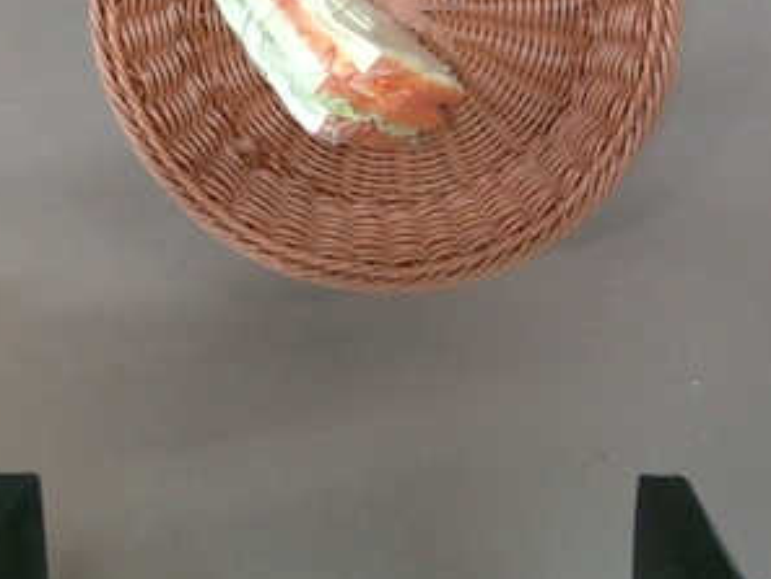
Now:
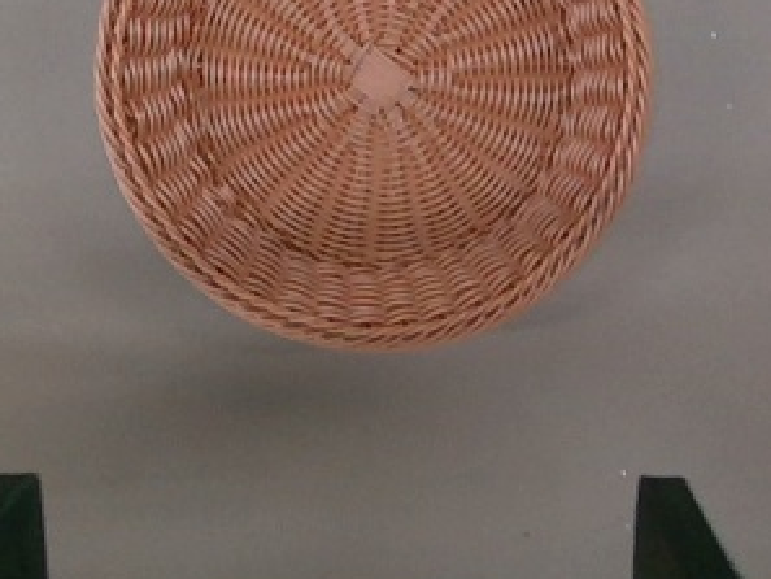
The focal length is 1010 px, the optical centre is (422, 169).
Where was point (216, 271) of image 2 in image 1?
[246, 227]
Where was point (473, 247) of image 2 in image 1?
[511, 170]
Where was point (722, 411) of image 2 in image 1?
out of view
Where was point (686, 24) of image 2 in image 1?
out of view
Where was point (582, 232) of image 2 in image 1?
[622, 142]
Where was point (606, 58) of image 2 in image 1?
out of view
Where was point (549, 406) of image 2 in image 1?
[610, 323]
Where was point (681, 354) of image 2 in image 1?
[744, 255]
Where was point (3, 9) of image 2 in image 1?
out of view
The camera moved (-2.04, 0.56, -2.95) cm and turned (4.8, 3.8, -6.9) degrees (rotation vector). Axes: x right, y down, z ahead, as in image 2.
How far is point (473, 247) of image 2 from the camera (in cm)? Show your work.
Same point in image 1: (511, 170)
Lens distortion: small
Corrected for the turn = (511, 170) rotated by (-4.8, -3.8, 6.9) degrees = (438, 261)
Parallax in x = 438 − 473 = -35 px
Pixels from centre = 438 − 422 = 16 px
Depth = (focal length × move right − pixels from centre × move ahead) / parallax = (1010 × (-2.04) − 16 × (-2.95)) / (-35) = (-2060.4 − (-47.2)) / (-35) = -2013.2 / (-35) = 57.5 cm
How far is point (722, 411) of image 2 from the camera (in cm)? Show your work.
Same point in image 1: out of view, so can't triangulate
Depth ≈ 62.4 cm
